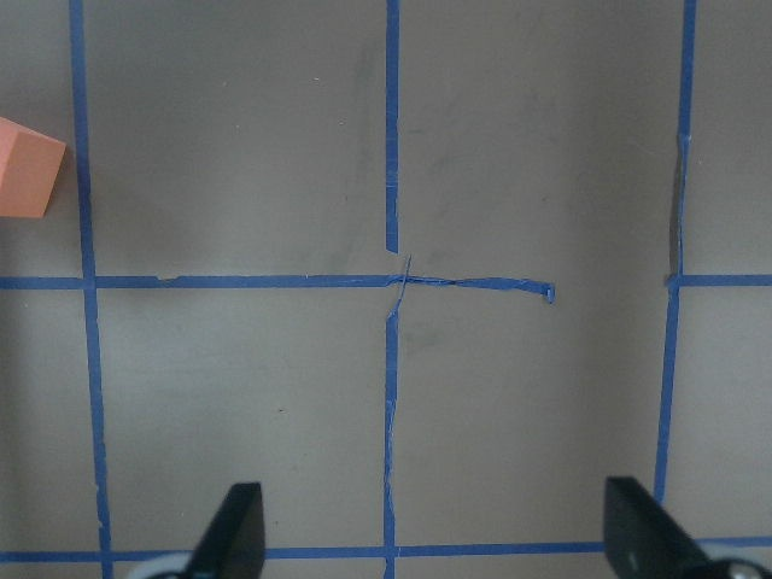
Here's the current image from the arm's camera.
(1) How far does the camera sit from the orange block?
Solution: 16 in.
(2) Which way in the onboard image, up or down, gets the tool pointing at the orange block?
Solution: Up.
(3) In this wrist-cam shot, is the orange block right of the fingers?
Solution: No.
